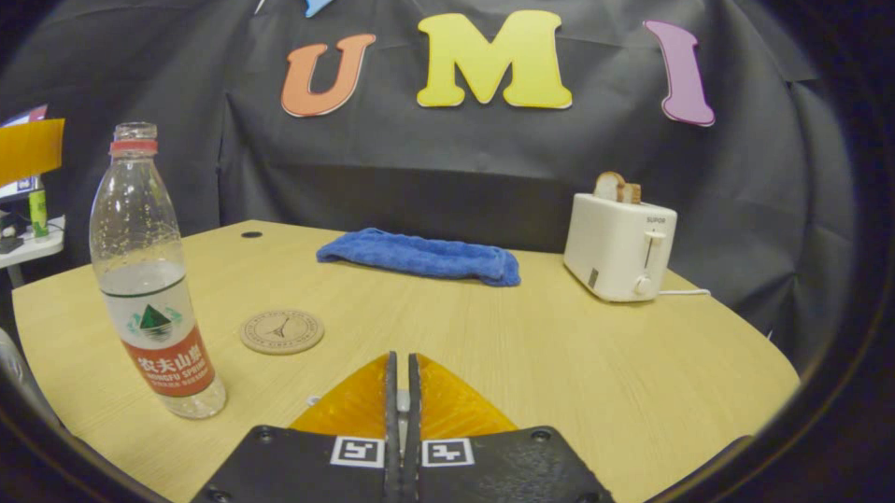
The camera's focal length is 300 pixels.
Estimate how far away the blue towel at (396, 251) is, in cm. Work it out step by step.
True size: about 35.1 cm
Opposite edges: (329, 242), (517, 268)
Size in pixels = sqrt((517 - 329)^2 + (268 - 242)^2) = 190 px
Distance from the camera = focal length * true size / size in pixels = 300 * 35.1 / 190 = 55.4 cm
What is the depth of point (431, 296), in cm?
39.9
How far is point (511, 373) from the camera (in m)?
0.226
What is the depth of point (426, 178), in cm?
66.3
